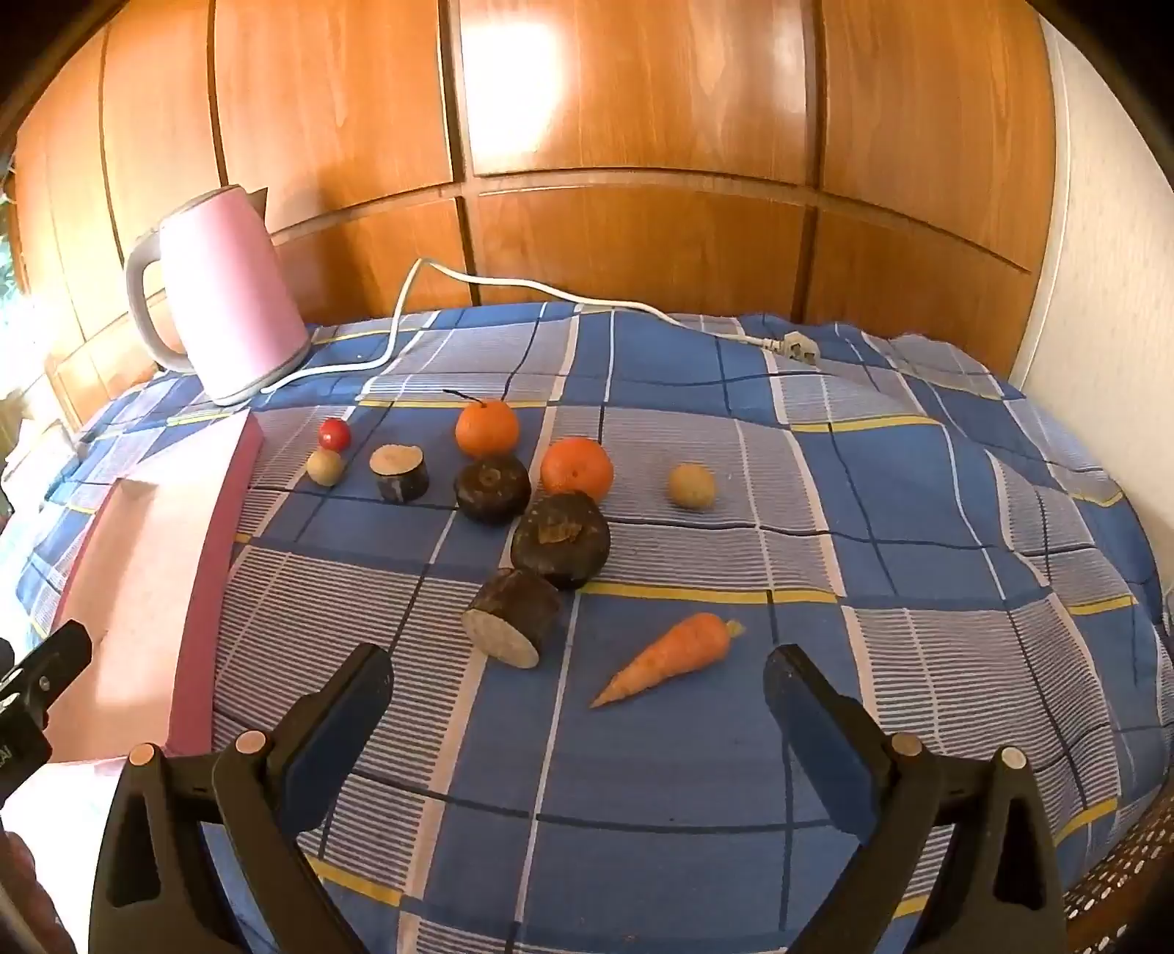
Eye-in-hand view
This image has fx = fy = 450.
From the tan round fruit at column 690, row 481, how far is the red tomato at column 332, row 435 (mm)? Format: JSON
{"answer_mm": 242}
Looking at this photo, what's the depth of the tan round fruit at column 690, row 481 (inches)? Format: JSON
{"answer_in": 9.2}
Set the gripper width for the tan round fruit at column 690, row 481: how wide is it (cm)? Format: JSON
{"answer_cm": 2.6}
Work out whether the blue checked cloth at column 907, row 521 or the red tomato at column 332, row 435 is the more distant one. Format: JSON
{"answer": "red tomato"}
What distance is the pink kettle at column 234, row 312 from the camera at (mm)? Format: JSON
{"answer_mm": 325}
